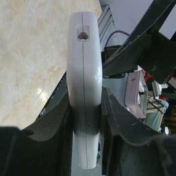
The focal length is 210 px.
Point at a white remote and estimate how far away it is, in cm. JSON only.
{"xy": [84, 66], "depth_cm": 10.0}
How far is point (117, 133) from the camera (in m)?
0.081
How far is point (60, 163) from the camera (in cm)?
8.0
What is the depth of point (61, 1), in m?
0.545
